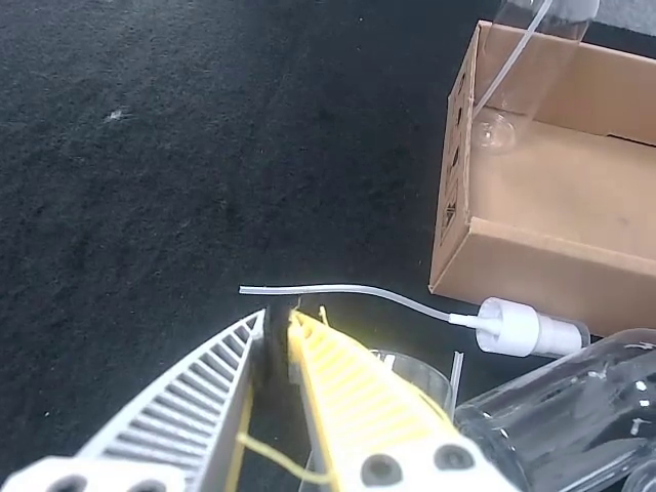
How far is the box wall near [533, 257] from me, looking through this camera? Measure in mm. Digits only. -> 181
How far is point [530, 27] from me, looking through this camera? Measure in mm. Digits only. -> 236
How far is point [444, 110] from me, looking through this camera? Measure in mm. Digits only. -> 314
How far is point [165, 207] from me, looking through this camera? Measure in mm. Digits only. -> 247
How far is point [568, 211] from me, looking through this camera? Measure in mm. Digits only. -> 258
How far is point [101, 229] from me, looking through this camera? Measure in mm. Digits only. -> 239
